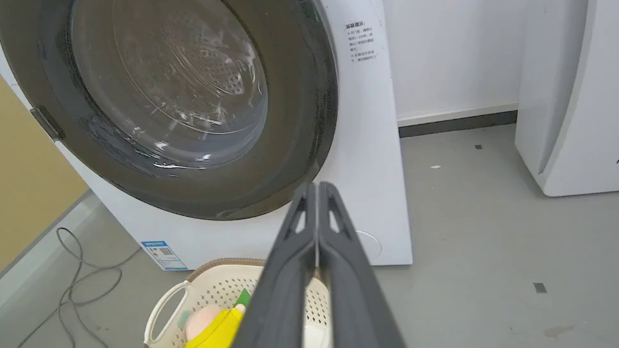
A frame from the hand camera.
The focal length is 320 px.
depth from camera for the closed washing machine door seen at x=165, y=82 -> 499 mm
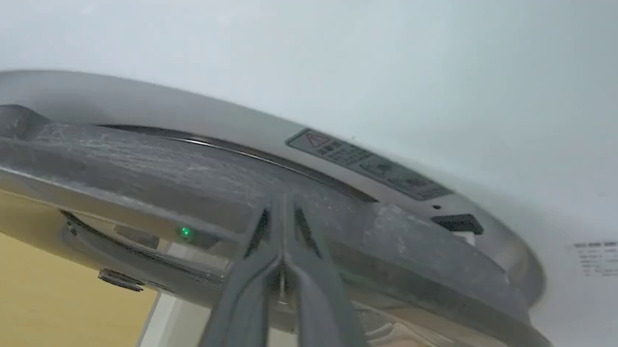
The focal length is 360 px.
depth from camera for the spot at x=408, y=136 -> 129 mm
